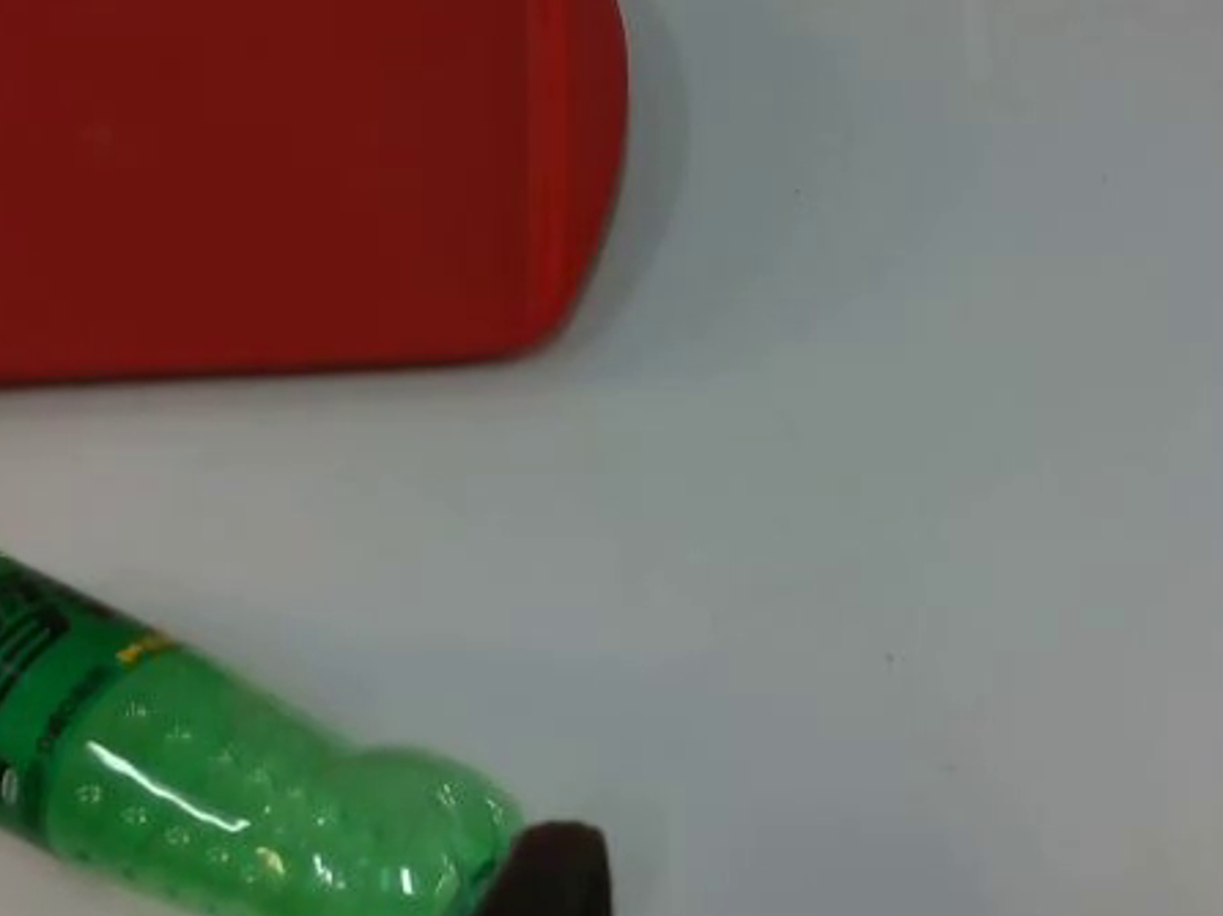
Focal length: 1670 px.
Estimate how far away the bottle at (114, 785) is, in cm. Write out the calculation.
Real size: about 5.5 cm
Edges: (79, 863), (180, 644)
Apparent size = sqrt((180 - 79)^2 + (863 - 644)^2) = 241 px
Distance = focal length * real size / apparent size = 1670 * 5.5 / 241 = 38.1 cm
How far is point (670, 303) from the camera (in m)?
0.553
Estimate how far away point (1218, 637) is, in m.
0.464
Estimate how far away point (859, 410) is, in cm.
52.1
